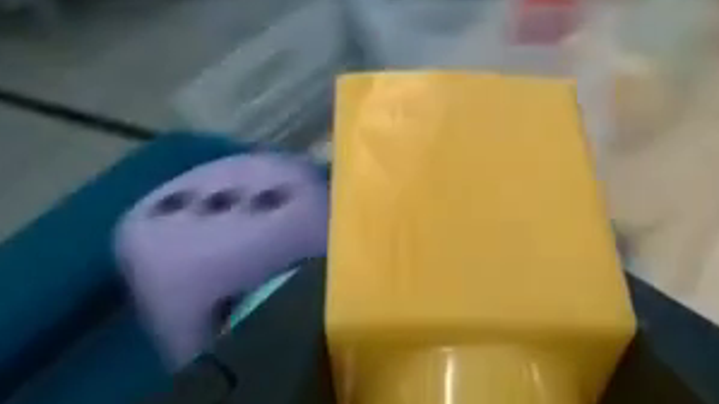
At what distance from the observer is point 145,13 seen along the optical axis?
358.5cm

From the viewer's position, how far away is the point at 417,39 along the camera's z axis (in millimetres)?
474

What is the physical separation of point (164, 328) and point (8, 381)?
121 mm

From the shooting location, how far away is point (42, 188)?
2.426m

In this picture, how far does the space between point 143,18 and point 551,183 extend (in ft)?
12.070

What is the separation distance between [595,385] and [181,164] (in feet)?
1.140

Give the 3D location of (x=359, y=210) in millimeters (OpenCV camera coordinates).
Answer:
(0, 1, 87)

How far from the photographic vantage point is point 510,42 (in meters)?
0.457

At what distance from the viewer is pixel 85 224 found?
1.248ft

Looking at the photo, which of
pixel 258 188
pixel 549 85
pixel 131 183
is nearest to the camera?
pixel 549 85

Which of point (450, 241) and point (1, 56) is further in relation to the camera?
point (1, 56)

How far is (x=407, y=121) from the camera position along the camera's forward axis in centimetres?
9.4

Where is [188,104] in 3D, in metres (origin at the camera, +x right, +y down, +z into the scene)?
(-0.088, -0.051, 0.406)

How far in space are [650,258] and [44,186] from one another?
2360 mm

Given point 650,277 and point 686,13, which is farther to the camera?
point 686,13

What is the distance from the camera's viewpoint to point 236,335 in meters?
0.080

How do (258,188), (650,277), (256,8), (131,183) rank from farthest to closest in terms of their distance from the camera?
(256,8) > (131,183) > (650,277) > (258,188)

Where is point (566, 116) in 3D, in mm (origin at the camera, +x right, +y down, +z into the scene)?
(26, -11, 95)

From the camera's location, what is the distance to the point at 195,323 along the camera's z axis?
0.282 metres

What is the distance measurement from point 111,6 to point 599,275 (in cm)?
398.5

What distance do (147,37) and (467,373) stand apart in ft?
11.260

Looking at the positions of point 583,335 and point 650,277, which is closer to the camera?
point 583,335

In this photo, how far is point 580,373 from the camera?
0.263 ft
